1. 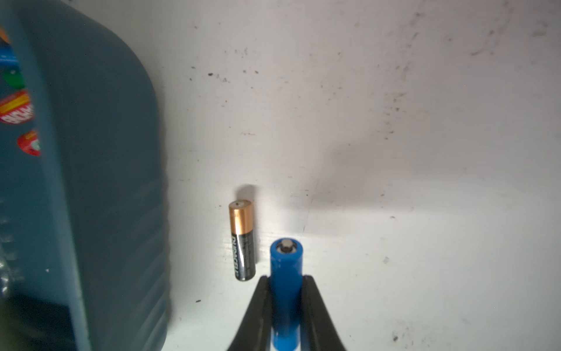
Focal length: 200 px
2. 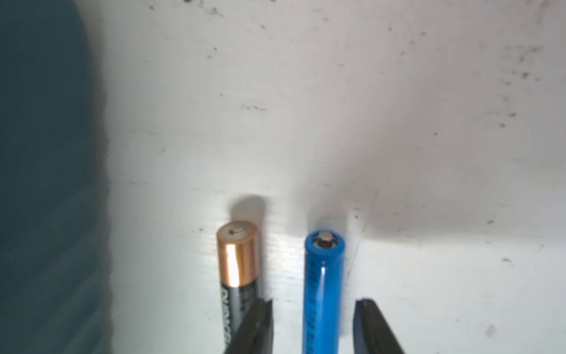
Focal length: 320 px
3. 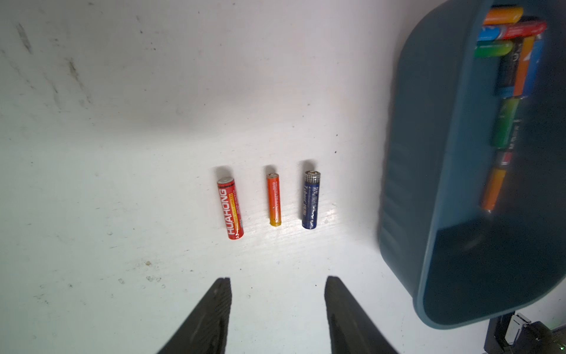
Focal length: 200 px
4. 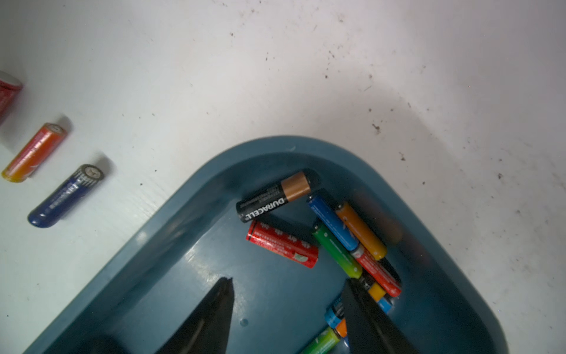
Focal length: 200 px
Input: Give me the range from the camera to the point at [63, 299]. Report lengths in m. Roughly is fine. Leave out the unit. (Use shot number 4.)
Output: 0.14
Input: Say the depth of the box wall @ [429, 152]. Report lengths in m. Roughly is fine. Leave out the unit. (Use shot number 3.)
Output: 0.12
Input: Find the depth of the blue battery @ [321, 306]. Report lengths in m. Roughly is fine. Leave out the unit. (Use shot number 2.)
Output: 0.11
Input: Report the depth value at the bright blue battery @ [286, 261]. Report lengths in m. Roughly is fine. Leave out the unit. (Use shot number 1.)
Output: 0.08
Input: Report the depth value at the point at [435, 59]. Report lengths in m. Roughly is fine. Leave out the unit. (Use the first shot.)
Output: 0.10
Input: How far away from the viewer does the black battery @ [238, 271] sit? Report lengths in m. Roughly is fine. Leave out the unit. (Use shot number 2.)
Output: 0.11
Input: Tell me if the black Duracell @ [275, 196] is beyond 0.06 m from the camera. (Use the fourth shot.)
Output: yes
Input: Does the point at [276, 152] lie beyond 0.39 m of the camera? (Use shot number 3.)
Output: no
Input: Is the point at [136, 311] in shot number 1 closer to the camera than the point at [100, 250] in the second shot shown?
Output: yes
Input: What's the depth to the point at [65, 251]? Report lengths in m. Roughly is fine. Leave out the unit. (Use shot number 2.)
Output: 0.10
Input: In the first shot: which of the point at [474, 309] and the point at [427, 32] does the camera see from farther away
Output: point at [474, 309]
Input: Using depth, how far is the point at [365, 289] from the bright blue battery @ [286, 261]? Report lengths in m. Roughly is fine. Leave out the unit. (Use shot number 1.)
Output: 0.09
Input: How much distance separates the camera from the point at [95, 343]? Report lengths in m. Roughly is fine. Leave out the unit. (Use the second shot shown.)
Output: 0.13
